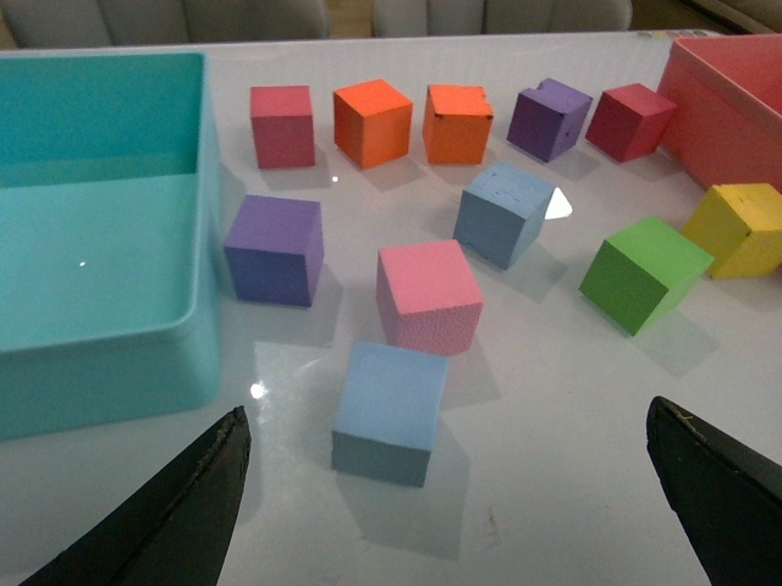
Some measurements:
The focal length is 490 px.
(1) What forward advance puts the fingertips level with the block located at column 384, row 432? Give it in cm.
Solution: 11.2 cm
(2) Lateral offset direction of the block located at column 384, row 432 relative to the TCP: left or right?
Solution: left
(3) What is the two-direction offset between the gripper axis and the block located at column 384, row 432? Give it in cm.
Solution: left by 1.2 cm; down by 12.2 cm
